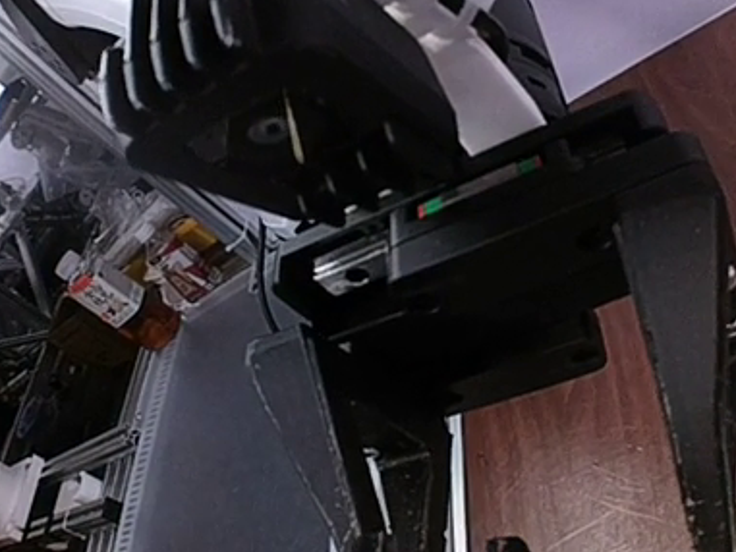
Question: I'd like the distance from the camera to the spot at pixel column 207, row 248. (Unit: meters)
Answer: 0.890 m

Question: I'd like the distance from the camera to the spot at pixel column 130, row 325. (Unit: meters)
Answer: 0.921 m

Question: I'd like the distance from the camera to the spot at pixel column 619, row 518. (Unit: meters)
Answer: 0.358 m

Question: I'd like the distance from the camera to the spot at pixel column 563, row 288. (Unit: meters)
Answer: 0.154 m

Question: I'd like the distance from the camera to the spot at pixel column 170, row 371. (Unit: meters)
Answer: 0.880 m

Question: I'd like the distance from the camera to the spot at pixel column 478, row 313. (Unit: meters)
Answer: 0.158 m

